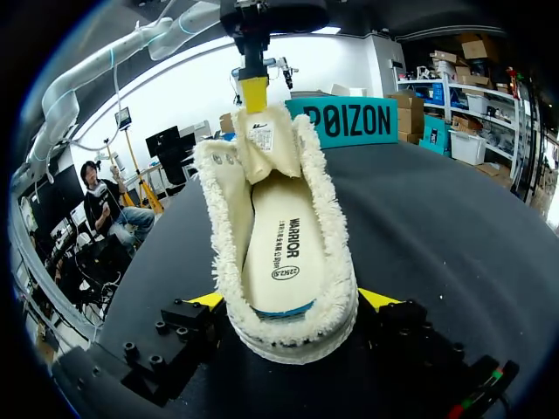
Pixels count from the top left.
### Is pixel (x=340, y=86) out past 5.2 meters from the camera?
No.

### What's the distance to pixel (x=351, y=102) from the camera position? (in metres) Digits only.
0.40

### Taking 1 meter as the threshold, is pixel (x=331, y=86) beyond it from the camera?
Yes.

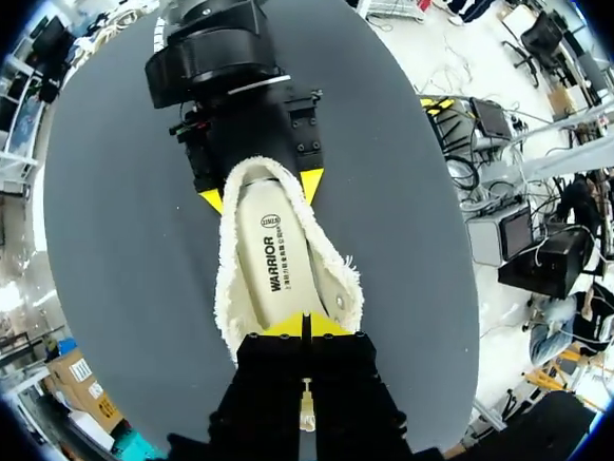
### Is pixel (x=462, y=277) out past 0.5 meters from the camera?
No.

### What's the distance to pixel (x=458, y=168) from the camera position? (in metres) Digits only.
0.89

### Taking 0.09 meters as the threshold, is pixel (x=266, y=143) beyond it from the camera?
Yes.

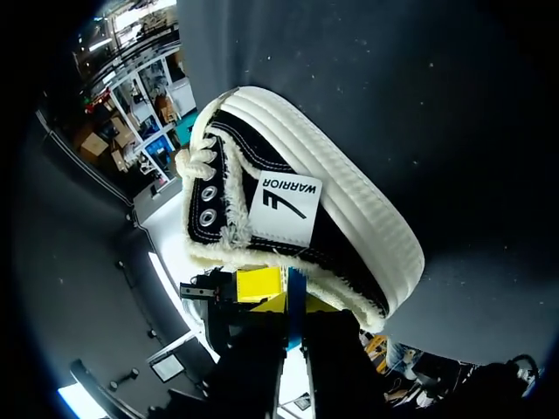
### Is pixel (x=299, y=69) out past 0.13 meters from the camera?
No.

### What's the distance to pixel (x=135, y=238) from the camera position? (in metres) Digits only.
2.20

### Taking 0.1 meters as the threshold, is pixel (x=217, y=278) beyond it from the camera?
Yes.

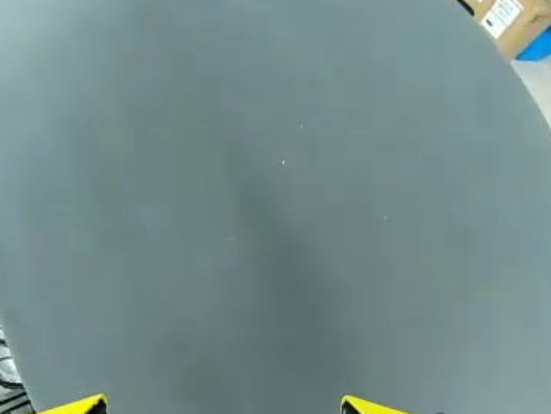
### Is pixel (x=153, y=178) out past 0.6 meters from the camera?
No.

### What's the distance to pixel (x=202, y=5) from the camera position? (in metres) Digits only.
0.32

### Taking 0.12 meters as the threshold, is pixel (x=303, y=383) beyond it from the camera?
Yes.

